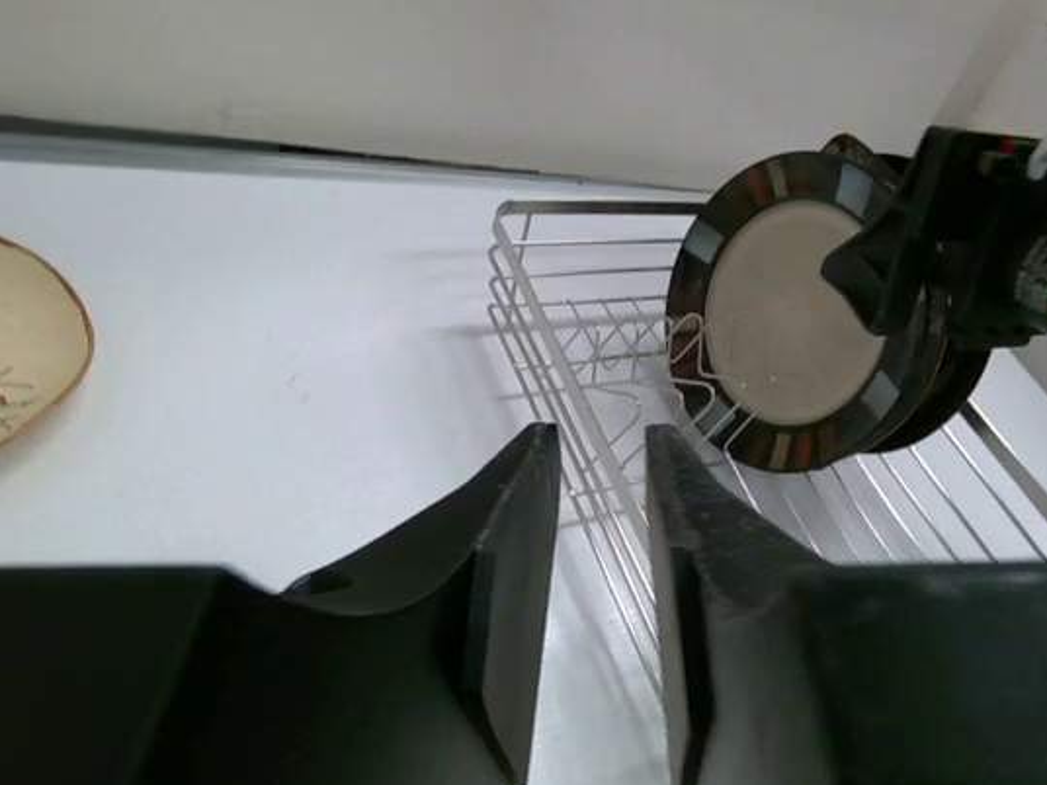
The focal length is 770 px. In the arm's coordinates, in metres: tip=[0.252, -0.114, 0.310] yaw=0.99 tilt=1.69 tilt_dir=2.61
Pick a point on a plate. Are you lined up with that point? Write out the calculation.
Plate: at (782, 375)
Where the gripper would land if it went straight down: below the picture
Gap right in the picture: about 0.198 m
Gap up in the picture: about 0.284 m
Picture right, in the arm's axes = (cos(yaw), sin(yaw)) = (cos(0.99), sin(0.99)) = (0.549, 0.836)
Picture up, in the arm's axes = (-sin(yaw), cos(yaw)) = (-0.836, 0.549)
Move = gap right * picture right + gap up * picture up = 0.198 * (0.549, 0.836) + 0.284 * (-0.836, 0.549) = (-0.129, 0.321) m
Target = tip + move = (0.252, -0.114) + (-0.129, 0.321) = (0.123, 0.207) m
Length of the move = sqrt((-0.129)^2 + 0.321^2) = 0.346 m
Lined up (within 0.02 m)? 0.346 >= 0.02, so no
